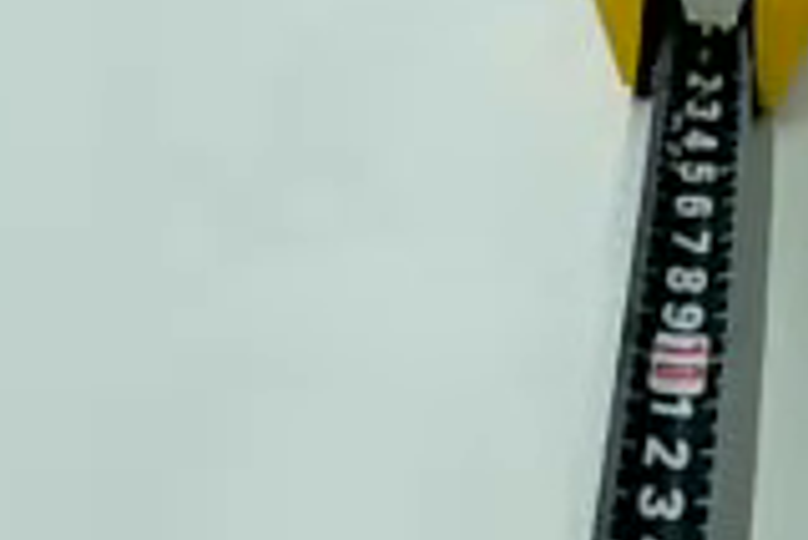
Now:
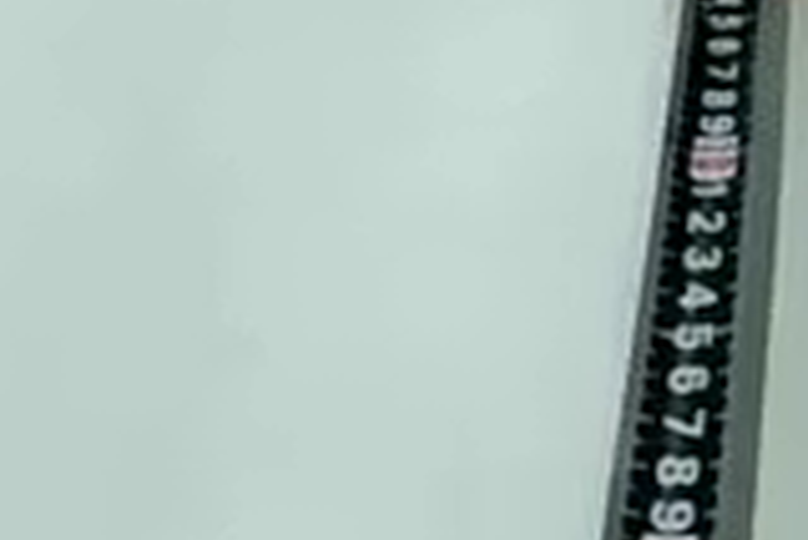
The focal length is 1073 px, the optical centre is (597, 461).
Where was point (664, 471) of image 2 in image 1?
[652, 477]
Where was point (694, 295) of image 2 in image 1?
[681, 300]
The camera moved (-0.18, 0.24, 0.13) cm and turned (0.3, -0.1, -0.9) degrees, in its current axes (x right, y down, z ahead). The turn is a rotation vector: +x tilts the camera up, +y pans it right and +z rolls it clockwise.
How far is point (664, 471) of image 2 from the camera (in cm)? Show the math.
In image 1: (652, 477)
Lens distortion: small
Corrected for the turn = (652, 477) rotated by (-0.3, 0.1, 0.9) degrees = (654, 483)
Shift in y = 483 - 471 = 12 px
Pixels from centre = 483 - 461 = 22 px
Depth = (focal length * move down - pixels from centre * move ahead) / shift = (1073 * 0.24 - 22 * 0.13) / 12 = (257.52 - 2.86) / 12 = 254.66 / 12 = 21.2 cm
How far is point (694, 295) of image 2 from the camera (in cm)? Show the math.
In image 1: (681, 300)
Lens distortion: small
Corrected for the turn = (681, 300) rotated by (-0.3, 0.1, 0.9) degrees = (685, 307)
Shift in y = 307 - 295 = 12 px
Pixels from centre = 307 - 461 = -154 px
Depth = (focal length * move down - pixels from centre * move ahead) / shift = (1073 * 0.24 - (-154) * 0.13) / 12 = (257.52 - (-20.02)) / 12 = 277.54 / 12 = 23.1 cm
